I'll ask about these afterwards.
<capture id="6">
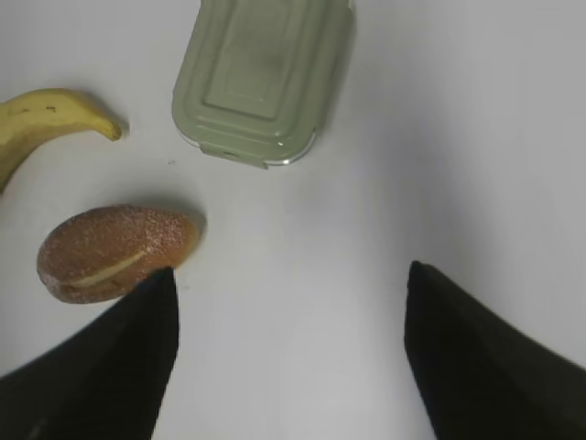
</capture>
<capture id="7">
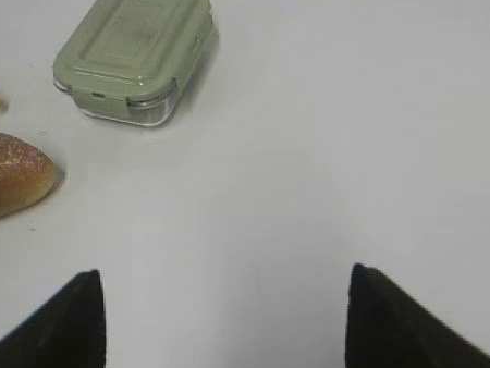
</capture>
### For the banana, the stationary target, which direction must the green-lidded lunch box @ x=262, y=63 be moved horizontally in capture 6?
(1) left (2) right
1

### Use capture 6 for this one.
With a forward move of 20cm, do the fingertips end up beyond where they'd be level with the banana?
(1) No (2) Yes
1

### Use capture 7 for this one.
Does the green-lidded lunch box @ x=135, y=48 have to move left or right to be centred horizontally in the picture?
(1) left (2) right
2

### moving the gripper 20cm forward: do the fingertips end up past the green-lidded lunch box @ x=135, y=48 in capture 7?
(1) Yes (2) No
2

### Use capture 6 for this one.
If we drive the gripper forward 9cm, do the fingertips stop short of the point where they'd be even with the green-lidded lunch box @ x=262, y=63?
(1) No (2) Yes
2

